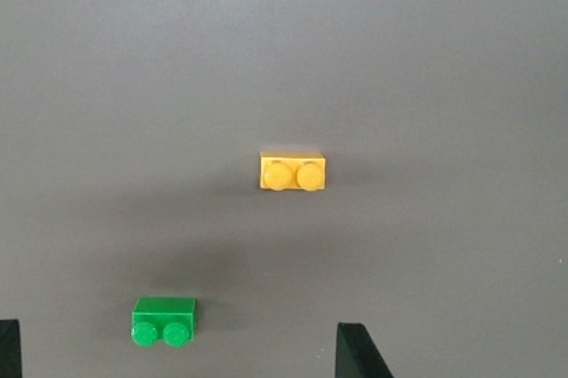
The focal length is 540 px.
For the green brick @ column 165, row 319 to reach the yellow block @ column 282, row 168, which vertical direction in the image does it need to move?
Up.

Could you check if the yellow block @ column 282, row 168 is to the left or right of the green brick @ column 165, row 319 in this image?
Right.

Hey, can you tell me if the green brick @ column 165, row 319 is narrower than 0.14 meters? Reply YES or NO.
YES.

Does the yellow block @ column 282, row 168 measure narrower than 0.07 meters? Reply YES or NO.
YES.

